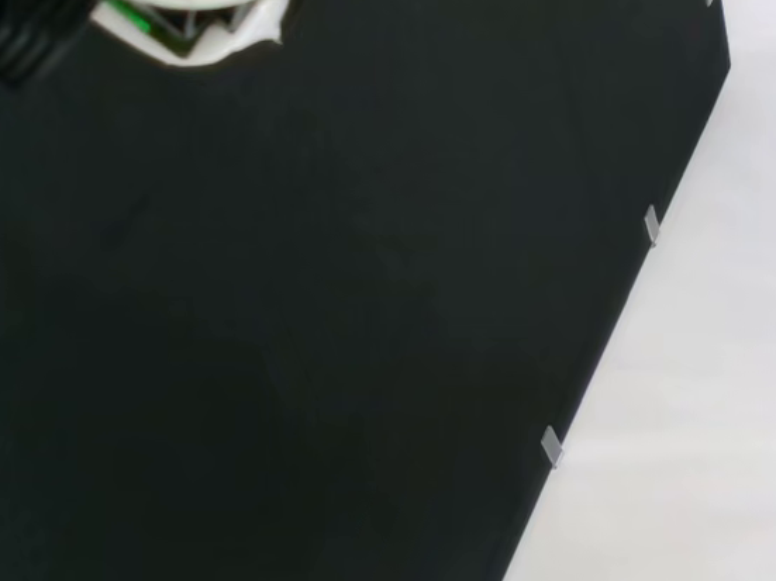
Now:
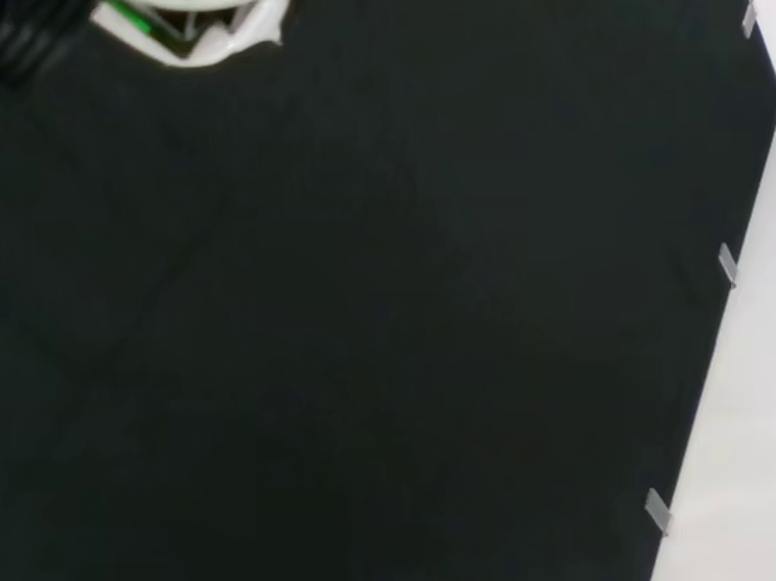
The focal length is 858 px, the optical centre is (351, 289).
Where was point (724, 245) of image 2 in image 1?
[651, 207]
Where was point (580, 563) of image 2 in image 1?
[478, 488]
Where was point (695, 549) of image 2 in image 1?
[578, 483]
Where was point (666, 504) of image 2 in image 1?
[559, 440]
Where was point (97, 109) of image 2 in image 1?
[90, 32]
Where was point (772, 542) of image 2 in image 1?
[647, 485]
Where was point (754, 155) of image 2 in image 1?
[693, 122]
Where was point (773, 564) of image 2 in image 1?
[646, 505]
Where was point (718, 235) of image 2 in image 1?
[647, 196]
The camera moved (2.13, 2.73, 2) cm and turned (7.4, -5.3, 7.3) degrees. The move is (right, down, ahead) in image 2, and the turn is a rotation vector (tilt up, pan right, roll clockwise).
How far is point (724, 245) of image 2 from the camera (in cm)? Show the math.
Same point in image 1: (651, 207)
Lens distortion: small
Without the rotation = (651, 207) rotated by (-7.4, 5.3, -7.3) degrees = (734, 273)
Shift in y = 273 - 245 = 28 px
Pixels from centre = 273 - 289 = -16 px
Depth = (focal length * move down - pixels from centre * move ahead) / shift = (858 * 2.73 - (-16) * 2) / 28 = (2342.34 - (-32)) / 28 = 2374.34 / 28 = 84.8 cm
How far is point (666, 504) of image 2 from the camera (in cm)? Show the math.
Same point in image 1: (559, 440)
Lens distortion: small
Without the rotation = (559, 440) rotated by (-7.4, 5.3, -7.3) degrees = (679, 529)
Shift in y = 529 - 504 = 25 px
Pixels from centre = 529 - 289 = 240 px
Depth = (focal length * move down - pixels from centre * move ahead) / shift = (858 * 2.73 - 240 * 2) / 25 = (2342.34 - 480) / 25 = 1862.34 / 25 = 74.5 cm
